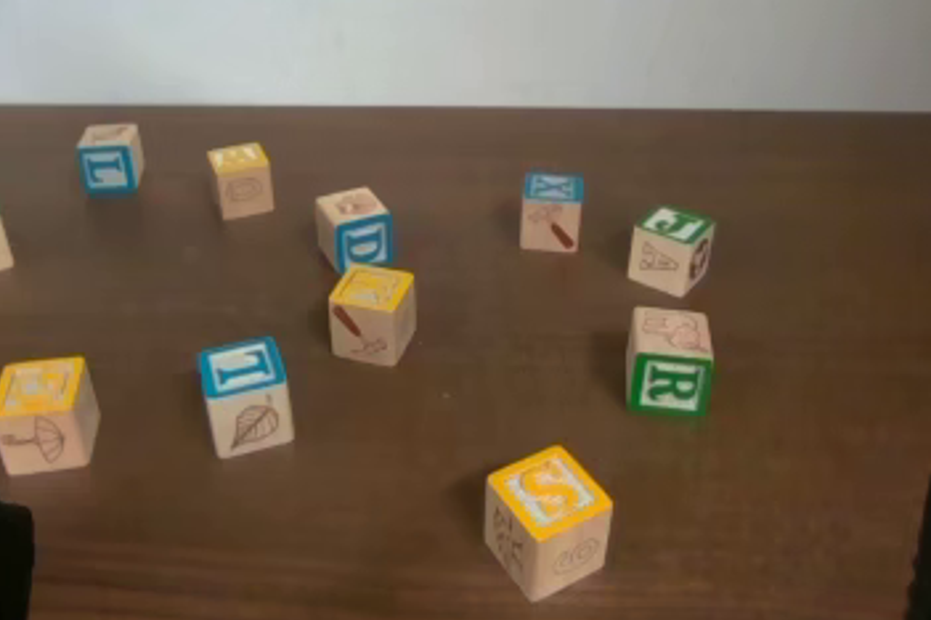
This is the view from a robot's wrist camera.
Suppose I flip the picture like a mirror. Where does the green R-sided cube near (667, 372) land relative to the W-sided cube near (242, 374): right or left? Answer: left
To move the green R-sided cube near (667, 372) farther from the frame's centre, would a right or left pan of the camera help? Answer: left
